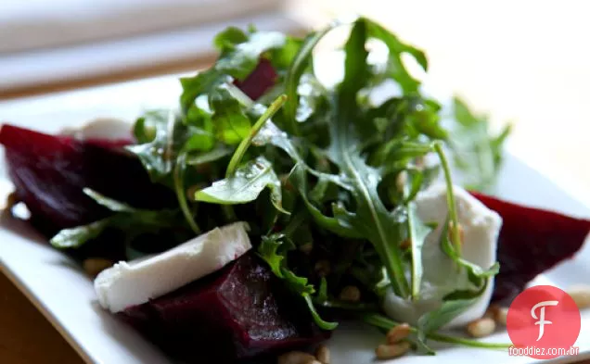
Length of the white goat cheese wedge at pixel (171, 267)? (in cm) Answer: I'd say 4.2 cm.
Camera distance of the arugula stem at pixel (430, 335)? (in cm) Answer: The depth is 37.6 cm.
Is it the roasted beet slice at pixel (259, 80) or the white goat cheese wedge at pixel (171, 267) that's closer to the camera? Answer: Pretty sure it's the white goat cheese wedge.
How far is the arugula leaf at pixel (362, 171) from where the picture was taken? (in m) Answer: It's roughly 0.397 m from the lens.
